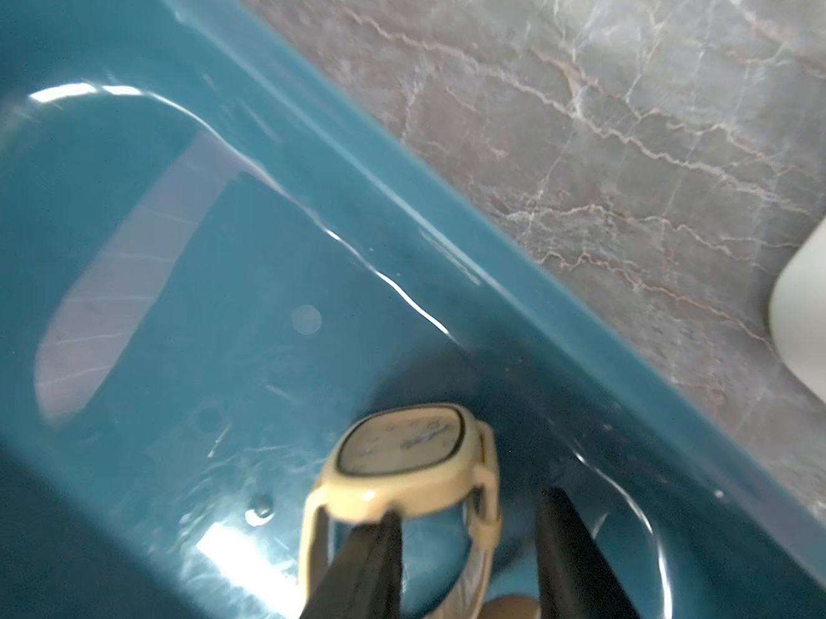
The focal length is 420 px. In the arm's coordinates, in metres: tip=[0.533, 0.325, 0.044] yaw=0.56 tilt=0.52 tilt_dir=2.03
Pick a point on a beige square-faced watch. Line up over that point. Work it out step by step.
Beige square-faced watch: pixel (413, 461)
Where the gripper would land: (468, 529)
Offset right in the image: about -0.012 m
Offset up in the image: about 0.019 m
Image right, in the arm's axes = (cos(yaw), sin(yaw)) = (cos(0.56), sin(0.56)) = (0.847, 0.531)
Image up, in the arm's axes = (-sin(yaw), cos(yaw)) = (-0.531, 0.847)
Move = offset right * image right + offset up * image up = -0.012 * (0.847, 0.531) + 0.019 * (-0.531, 0.847) = (-0.020, 0.010) m
New position = tip + move = (0.533, 0.325) + (-0.020, 0.010) = (0.513, 0.335) m
Length of the move = sqrt((-0.020)^2 + 0.010^2) = 0.022 m
Lined up before moving (within 0.02 m)? 0.022 >= 0.02, so no
